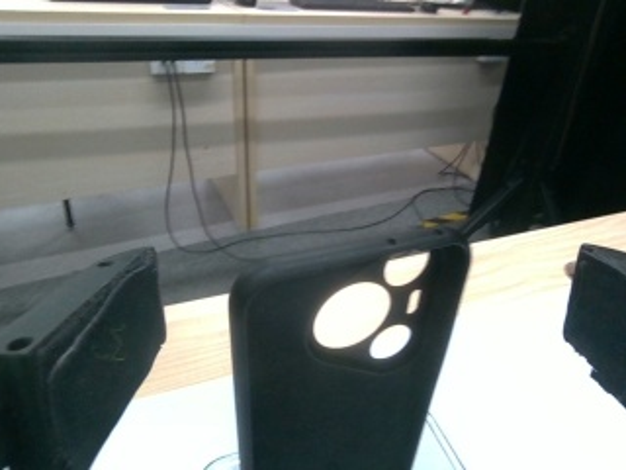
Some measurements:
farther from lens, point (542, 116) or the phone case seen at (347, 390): Point (542, 116)
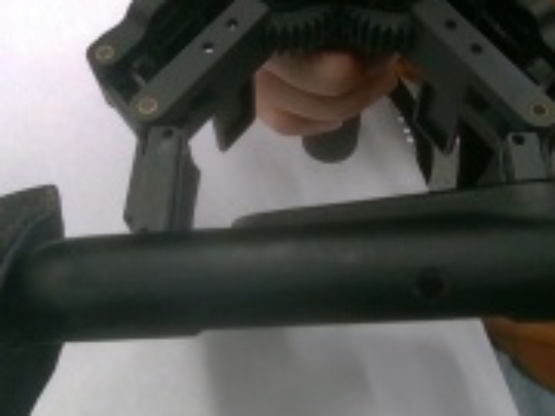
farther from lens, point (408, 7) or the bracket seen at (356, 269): Point (408, 7)
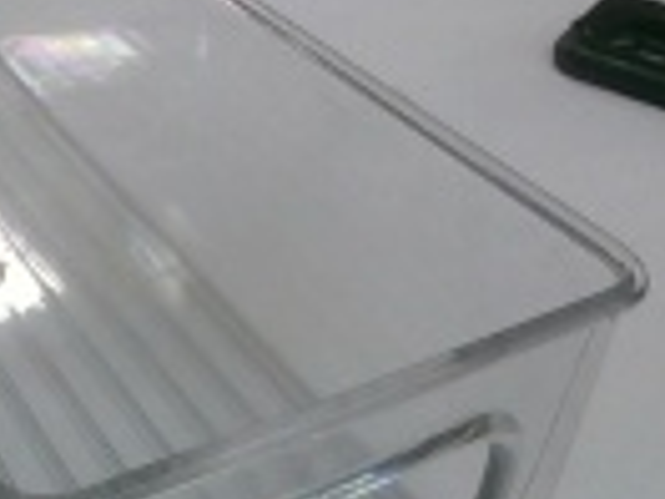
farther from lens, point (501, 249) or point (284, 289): Point (284, 289)
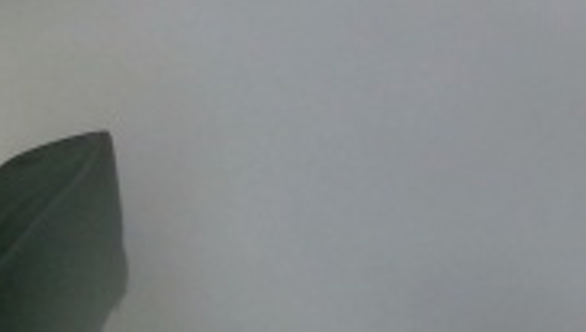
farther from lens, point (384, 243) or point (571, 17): Point (571, 17)
